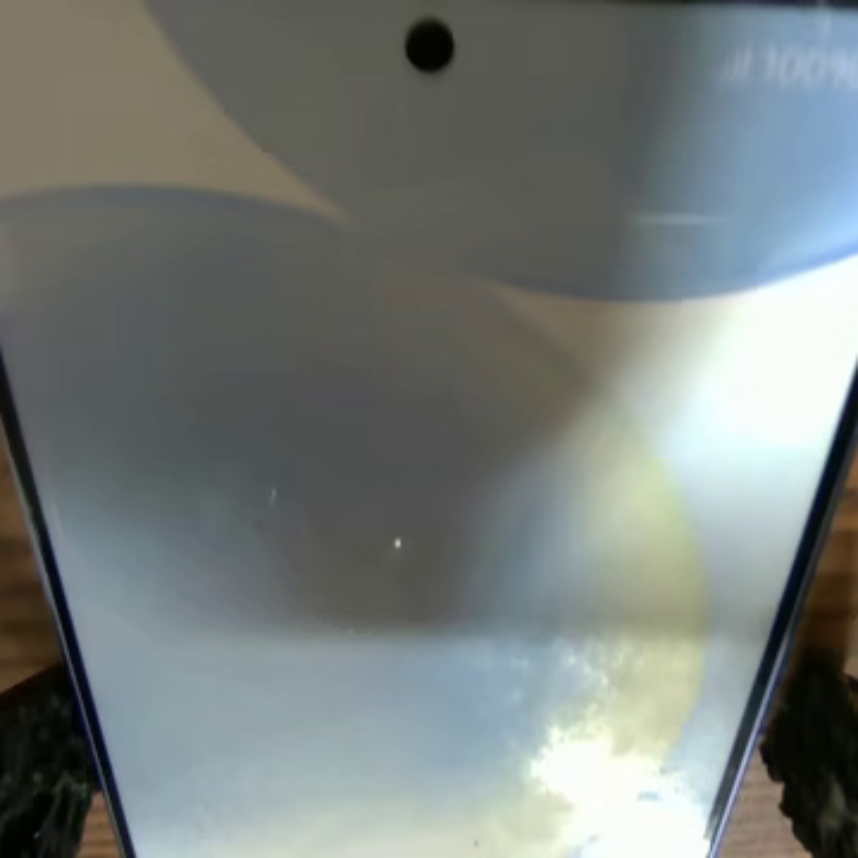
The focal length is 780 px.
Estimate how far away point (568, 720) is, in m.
0.085
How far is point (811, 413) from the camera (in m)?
0.069
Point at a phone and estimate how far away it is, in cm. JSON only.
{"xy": [434, 270], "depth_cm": 6.3}
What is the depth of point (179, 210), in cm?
6.1
